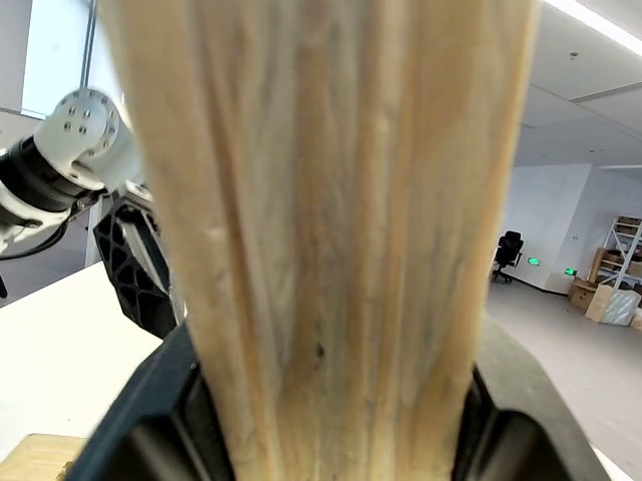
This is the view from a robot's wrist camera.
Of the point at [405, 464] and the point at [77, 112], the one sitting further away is the point at [77, 112].
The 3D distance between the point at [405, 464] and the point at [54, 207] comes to 13 inches.
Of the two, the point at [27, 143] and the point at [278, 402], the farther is the point at [27, 143].
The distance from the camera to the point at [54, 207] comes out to 10 inches.
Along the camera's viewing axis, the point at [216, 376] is 2 inches out.
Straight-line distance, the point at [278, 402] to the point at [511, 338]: 2 inches.
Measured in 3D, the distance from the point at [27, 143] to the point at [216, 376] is 12 inches.
